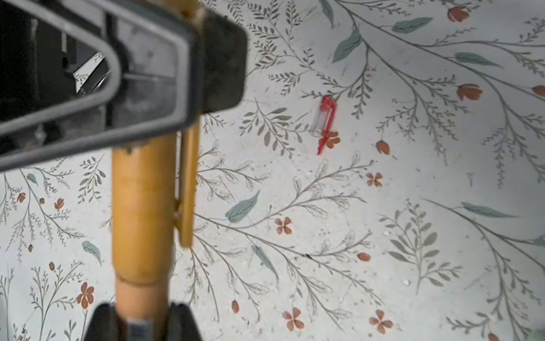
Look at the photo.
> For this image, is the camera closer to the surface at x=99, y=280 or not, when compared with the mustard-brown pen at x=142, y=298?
no
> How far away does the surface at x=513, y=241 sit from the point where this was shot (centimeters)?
roughly 32.4 cm
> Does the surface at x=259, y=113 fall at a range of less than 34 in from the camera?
yes
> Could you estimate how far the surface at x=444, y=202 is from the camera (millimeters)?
roughly 339 mm
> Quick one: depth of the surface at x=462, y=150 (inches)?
roughly 13.8 in
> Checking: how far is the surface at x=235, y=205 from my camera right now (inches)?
roughly 14.3 in
